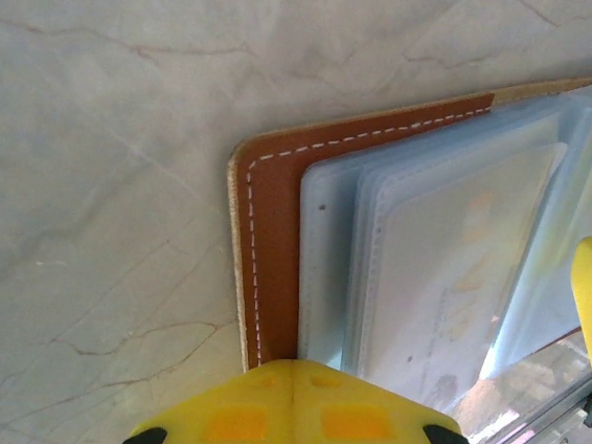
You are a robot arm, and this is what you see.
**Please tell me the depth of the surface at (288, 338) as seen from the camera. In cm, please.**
Maybe 8.6 centimetres.

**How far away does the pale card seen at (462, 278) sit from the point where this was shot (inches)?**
It's 3.9 inches away.

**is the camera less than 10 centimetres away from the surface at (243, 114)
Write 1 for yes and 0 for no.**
1

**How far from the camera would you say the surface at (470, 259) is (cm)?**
9.7 centimetres.

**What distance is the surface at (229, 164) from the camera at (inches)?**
The depth is 2.5 inches.

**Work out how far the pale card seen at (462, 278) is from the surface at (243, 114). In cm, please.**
6.7 centimetres

